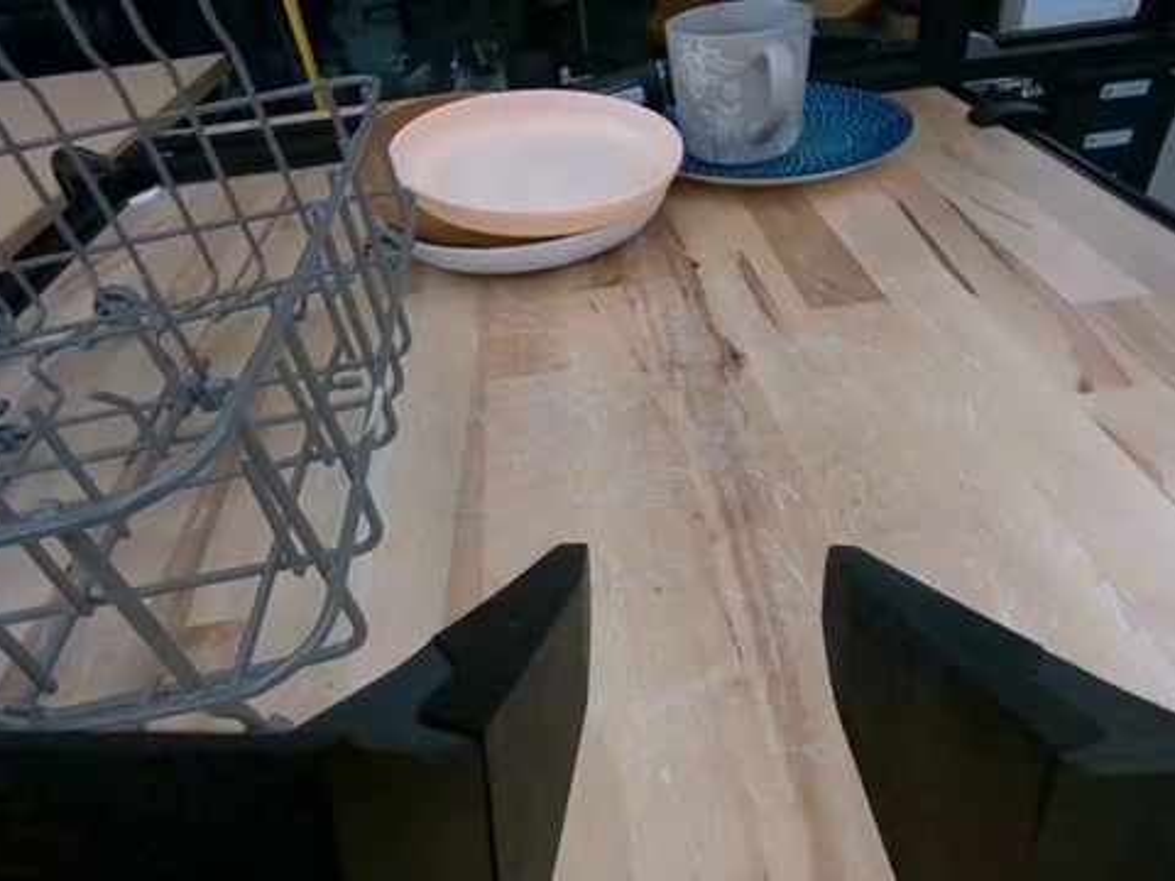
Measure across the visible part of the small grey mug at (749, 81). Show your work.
True size: about 8.9 cm
Endpoints: (674, 81), (804, 81)
Size in pixels = 804 - 674 = 130 px
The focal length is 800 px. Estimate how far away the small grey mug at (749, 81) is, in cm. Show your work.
Depth = focal length * true size / size in pixels = 800 * 8.9 / 130 = 54.8 cm
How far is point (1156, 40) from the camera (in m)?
0.651
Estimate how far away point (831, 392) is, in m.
0.368
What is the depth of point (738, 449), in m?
0.345
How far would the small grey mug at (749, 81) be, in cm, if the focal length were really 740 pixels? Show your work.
Depth = focal length * true size / size in pixels = 740 * 8.9 / 130 = 50.7 cm
